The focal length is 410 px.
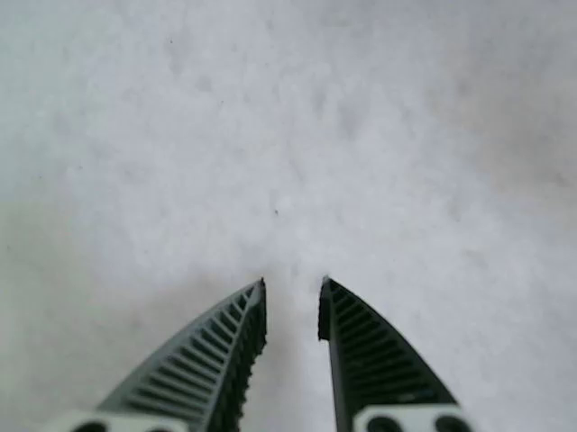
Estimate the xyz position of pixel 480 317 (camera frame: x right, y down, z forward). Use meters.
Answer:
(0.067, 0.035, 0.143)

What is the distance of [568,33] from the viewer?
16.6 cm

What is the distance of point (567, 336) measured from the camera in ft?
0.459

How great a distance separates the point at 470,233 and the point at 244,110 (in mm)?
101

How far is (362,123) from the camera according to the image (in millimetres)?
164

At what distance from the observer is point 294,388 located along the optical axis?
143 mm

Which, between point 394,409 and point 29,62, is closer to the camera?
point 394,409

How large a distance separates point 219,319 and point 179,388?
2.7 centimetres

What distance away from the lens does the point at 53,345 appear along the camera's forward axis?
6.04 inches

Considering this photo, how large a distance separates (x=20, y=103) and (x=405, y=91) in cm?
16.6

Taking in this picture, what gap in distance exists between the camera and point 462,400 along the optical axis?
0.452 feet

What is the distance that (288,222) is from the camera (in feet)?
0.515

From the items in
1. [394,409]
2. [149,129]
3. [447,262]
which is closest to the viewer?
[394,409]

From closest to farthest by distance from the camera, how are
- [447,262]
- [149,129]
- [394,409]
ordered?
1. [394,409]
2. [447,262]
3. [149,129]

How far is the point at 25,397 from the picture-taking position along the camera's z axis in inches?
5.89

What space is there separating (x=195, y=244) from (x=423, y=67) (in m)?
0.117

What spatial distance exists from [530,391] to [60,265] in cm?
17.7

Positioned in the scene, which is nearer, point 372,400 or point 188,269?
point 372,400

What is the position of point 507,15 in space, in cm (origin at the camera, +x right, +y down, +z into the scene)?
(9.1, -8.4, 17.0)

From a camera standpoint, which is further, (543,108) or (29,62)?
(29,62)

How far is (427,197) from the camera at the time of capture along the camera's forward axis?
0.508ft

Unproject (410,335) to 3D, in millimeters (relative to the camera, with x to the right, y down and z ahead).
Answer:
(43, 42, 145)

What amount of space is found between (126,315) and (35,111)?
3.93 inches
